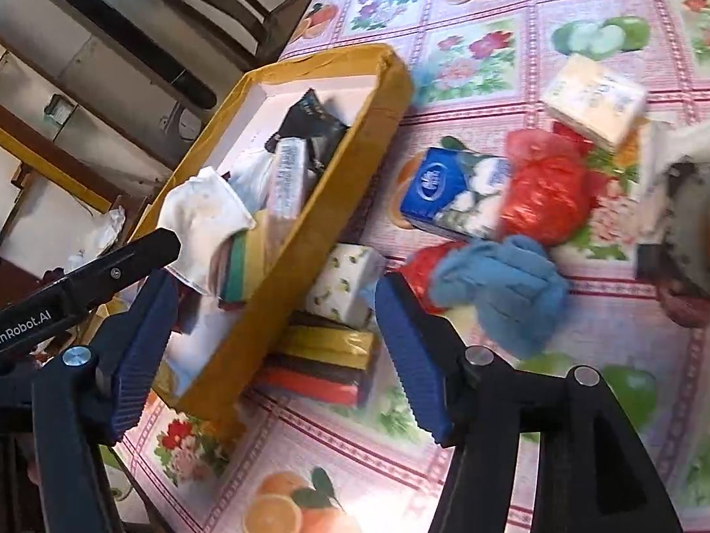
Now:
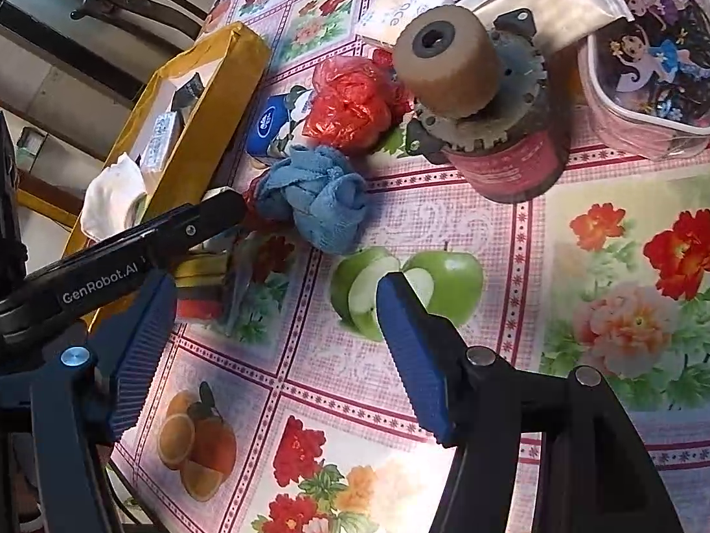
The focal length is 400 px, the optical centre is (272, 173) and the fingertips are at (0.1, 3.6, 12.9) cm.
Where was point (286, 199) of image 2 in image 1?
[484, 295]
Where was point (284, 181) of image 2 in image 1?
[498, 281]
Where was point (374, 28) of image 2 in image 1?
[569, 103]
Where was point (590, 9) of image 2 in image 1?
out of view
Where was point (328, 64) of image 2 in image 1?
[520, 135]
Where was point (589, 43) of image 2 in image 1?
out of view
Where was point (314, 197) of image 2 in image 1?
[529, 305]
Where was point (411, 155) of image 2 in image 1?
[605, 260]
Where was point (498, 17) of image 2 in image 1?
out of view
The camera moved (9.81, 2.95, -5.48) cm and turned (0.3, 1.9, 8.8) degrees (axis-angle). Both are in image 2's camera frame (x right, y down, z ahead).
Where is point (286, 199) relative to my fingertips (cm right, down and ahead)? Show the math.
In image 1: (484, 295)
Lens distortion: too large to triangulate
Estimated depth ≈ 23.8 cm
Right of the camera = (x - centre x) × depth / focal length = (286 - 272) × 23.8 / 400 = 0.8 cm
Down from the camera = (y - centre y) × depth / focal length = (199 - 173) × 23.8 / 400 = 1.5 cm
From the fingertips = (right, down, depth) - fingertips = (0.8, 1.5, 23.8) - (0.1, 3.6, 12.9) = (0.7, -2.1, 10.9) cm
Would closing now pinch that exact spot? no
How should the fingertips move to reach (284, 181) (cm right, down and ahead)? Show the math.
In image 1: (498, 281)
Lens distortion: too large to triangulate
Estimated depth ≈ 21.5 cm
Right of the camera = (x - centre x) × depth / focal length = (284 - 272) × 21.5 / 400 = 0.6 cm
Down from the camera = (y - centre y) × depth / focal length = (181 - 173) × 21.5 / 400 = 0.4 cm
From the fingertips = (right, down, depth) - fingertips = (0.6, 0.4, 21.5) - (0.1, 3.6, 12.9) = (0.5, -3.2, 8.6) cm
Would closing now pinch that exact spot? no
